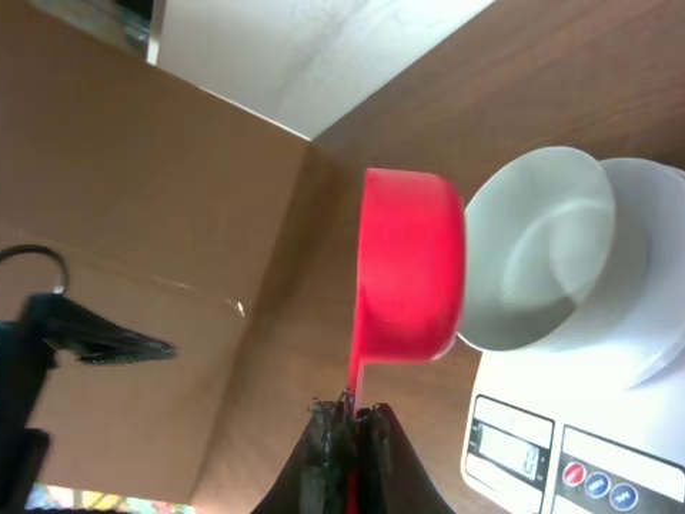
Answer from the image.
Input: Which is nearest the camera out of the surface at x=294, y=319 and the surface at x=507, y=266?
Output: The surface at x=507, y=266.
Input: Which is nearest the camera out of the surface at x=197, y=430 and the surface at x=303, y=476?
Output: The surface at x=303, y=476.
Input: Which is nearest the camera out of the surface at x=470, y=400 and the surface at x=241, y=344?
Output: The surface at x=470, y=400.
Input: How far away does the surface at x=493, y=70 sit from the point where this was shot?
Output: 19.7 inches.
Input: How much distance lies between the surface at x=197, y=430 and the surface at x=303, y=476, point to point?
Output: 38.3 inches.
